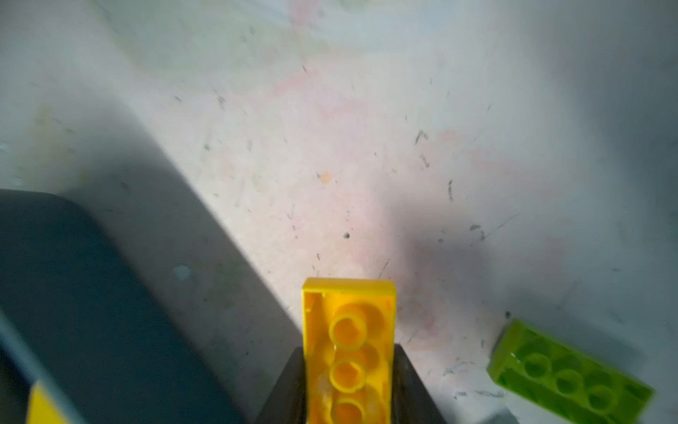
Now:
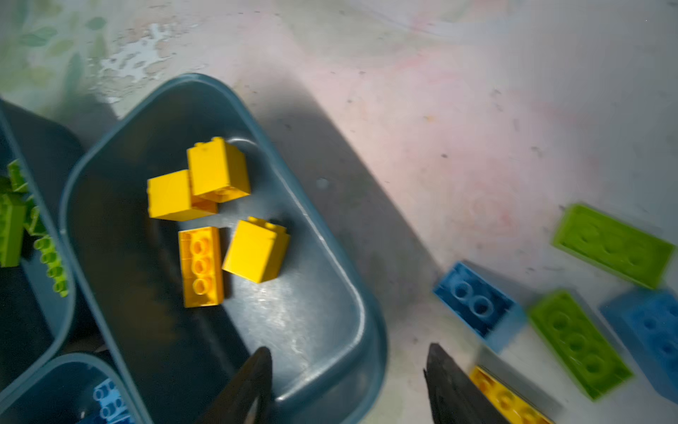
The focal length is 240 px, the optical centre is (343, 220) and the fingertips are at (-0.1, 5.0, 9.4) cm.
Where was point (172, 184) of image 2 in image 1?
out of view
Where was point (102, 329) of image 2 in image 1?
out of view
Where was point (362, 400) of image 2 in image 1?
out of view
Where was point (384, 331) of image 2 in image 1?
out of view
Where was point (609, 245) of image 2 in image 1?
[564, 379]
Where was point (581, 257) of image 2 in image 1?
[525, 393]
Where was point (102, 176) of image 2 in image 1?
out of view
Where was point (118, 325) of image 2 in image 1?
out of view
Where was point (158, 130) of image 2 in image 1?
out of view
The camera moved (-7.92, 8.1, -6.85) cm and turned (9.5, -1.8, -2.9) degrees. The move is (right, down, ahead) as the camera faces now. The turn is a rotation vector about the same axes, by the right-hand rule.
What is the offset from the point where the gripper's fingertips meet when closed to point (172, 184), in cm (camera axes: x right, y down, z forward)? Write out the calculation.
In image 1: out of view, so can't triangulate
Depth: about 19.8 cm
Right of the camera: about -14.2 cm
Down from the camera: about -2.8 cm
Offset = (right, down, depth) - fingertips = (-14.2, -2.8, 19.8) - (-0.1, 5.0, 9.4) = (-14.1, -7.8, 10.4) cm
Between the fingers? no
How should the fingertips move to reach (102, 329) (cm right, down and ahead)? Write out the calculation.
In image 1: out of view, so can't triangulate
Depth: about 16.1 cm
Right of the camera: about -16.3 cm
Down from the camera: about 6.8 cm
Offset = (right, down, depth) - fingertips = (-16.3, 6.8, 16.1) - (-0.1, 5.0, 9.4) = (-16.2, 1.8, 6.7) cm
Between the fingers? no
